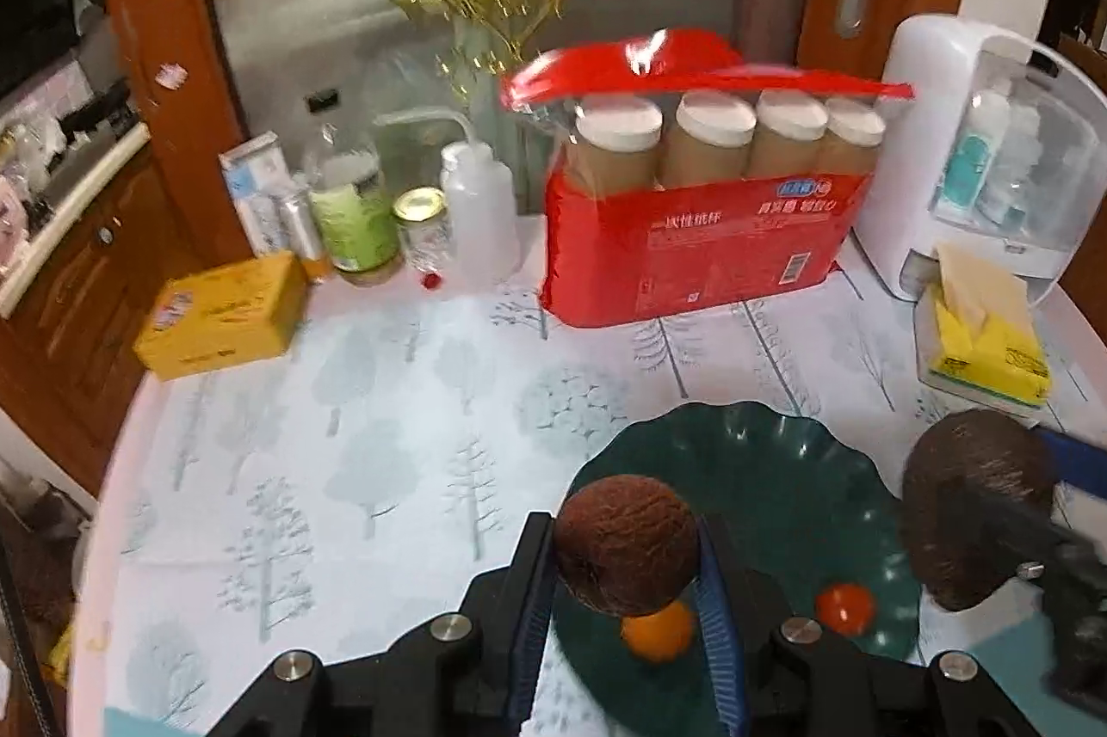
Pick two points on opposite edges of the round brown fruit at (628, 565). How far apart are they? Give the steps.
Actual size ≈ 3.1 cm
Endpoints: (618, 474), (635, 618)
Size in pixels = √((635 - 618)² + (618 - 474)²) = 145 px
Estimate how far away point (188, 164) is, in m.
0.400
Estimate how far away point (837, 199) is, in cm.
38.5
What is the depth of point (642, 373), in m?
0.420
